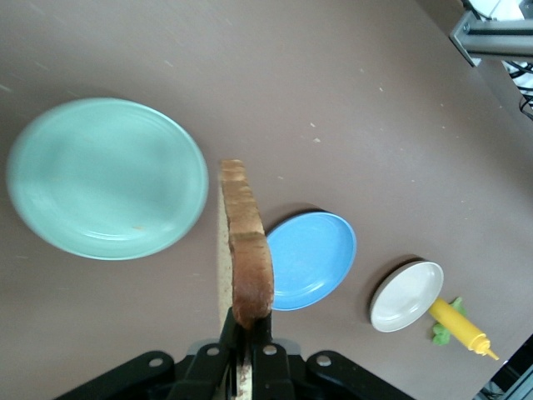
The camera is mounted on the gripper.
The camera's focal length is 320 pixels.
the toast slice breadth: 1.7 centimeters
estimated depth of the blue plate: 57.5 centimeters
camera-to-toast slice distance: 13.7 centimeters
